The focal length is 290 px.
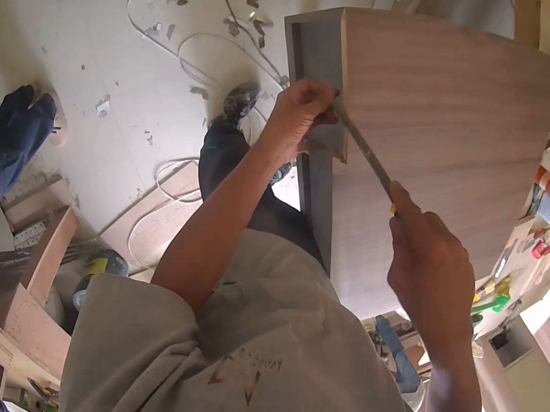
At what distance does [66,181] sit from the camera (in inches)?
45.24

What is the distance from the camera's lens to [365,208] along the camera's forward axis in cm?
46.0

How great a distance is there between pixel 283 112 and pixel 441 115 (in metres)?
0.257

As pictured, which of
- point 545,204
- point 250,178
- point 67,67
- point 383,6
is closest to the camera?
point 250,178

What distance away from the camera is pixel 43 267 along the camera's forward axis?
2.944 feet

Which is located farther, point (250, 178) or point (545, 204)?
point (545, 204)

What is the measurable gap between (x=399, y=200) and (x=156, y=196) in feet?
4.025

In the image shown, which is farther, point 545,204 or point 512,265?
point 512,265

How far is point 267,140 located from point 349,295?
1.328 ft

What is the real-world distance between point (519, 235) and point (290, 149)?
89.9cm

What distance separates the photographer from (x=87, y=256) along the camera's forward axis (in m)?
1.355

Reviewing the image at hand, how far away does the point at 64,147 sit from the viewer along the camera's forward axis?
3.446ft

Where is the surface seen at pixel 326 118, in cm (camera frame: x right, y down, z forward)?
(7.8, -13.8, 42.7)

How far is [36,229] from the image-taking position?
116.3cm

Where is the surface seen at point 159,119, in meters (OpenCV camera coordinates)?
(-0.485, -0.375, 1.108)

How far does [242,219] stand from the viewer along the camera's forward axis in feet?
1.257

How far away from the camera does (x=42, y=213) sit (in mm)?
1141

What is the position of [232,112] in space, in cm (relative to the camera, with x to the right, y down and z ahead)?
(-16.7, -36.3, 105.8)

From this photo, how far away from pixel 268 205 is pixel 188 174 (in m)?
0.467

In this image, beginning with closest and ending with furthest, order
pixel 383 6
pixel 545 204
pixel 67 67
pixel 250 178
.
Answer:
1. pixel 250 178
2. pixel 545 204
3. pixel 67 67
4. pixel 383 6

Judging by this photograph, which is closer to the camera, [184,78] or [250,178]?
[250,178]

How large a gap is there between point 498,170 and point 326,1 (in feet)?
2.963

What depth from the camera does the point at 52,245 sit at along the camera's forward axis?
100.2 centimetres
